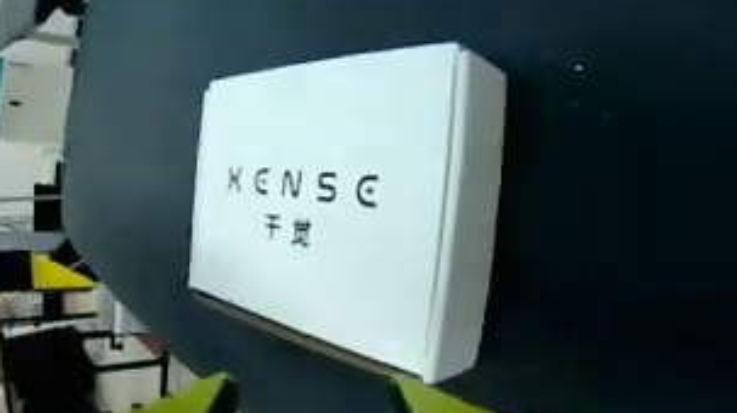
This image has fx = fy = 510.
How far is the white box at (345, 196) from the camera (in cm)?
25.9
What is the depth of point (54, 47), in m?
2.731
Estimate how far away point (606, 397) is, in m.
0.179
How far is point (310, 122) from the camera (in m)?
0.273
